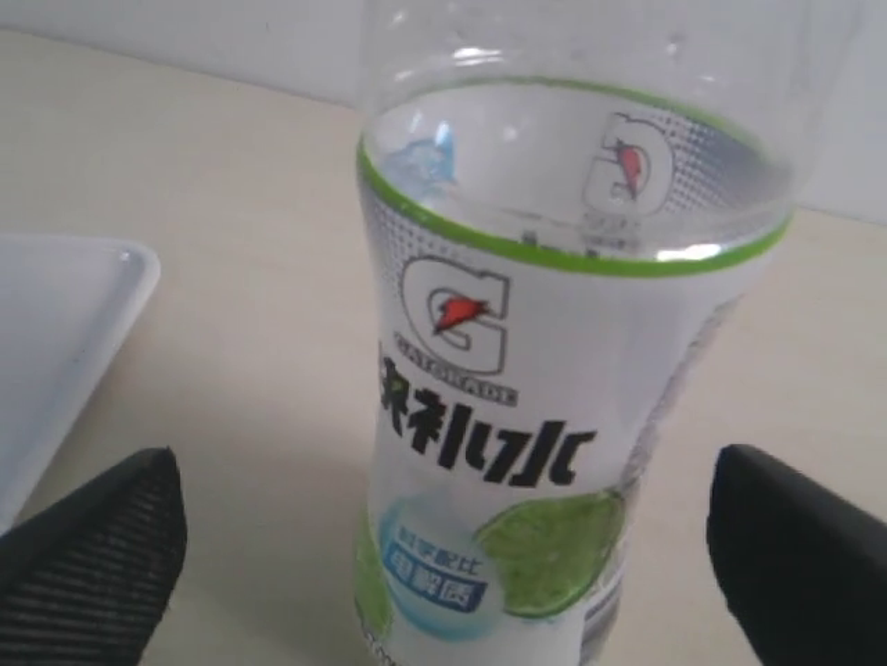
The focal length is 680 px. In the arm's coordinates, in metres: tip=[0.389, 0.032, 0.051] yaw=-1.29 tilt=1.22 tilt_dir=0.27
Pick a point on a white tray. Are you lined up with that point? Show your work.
White tray: pixel (75, 294)
Spot straight below the gripper: (448, 520)
Offset right in the image ≈ -0.157 m
Offset up in the image ≈ 0.164 m
Image right, in the arm's axes = (cos(yaw), sin(yaw)) = (cos(-1.29), sin(-1.29)) = (0.277, -0.961)
Image up, in the arm's axes = (-sin(yaw), cos(yaw)) = (0.961, 0.277)
Move = offset right × image right + offset up × image up = -0.157 × (0.277, -0.961) + 0.164 × (0.961, 0.277) = (0.114, 0.196) m
New position = tip + move = (0.389, 0.032) + (0.114, 0.196) = (0.503, 0.228) m
Distance to move = √(0.114² + 0.196²) = 0.227 m
Lined up (within 0.02 m)? 0.227 ≥ 0.02, so no
